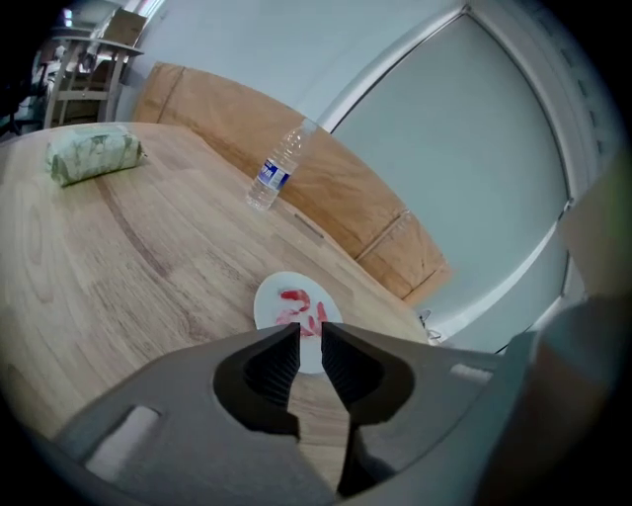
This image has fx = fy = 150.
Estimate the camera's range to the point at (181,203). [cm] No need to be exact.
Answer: 19
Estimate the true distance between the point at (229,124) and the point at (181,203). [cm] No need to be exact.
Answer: 47
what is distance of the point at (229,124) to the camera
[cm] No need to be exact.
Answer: 42
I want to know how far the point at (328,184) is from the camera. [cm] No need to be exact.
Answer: 48
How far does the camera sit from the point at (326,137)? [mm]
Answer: 416
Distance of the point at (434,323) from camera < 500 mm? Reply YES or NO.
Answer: NO.
